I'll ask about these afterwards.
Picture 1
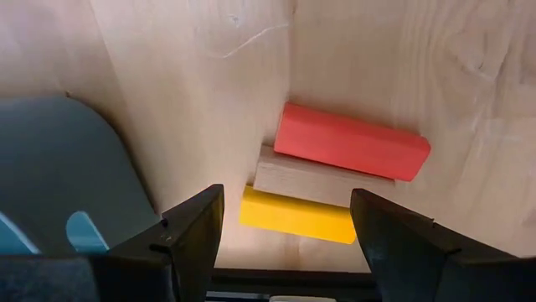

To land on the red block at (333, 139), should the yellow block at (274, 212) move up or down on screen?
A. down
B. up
B
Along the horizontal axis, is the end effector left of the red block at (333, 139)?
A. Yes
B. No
A
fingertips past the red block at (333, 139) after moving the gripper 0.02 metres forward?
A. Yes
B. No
B
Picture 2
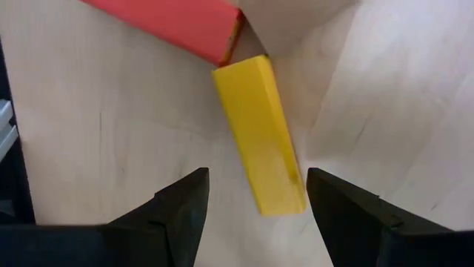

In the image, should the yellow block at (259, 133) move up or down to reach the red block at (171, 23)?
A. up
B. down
A
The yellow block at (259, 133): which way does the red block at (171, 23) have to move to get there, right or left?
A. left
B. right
B
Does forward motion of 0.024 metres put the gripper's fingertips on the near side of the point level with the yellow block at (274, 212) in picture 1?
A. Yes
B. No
A
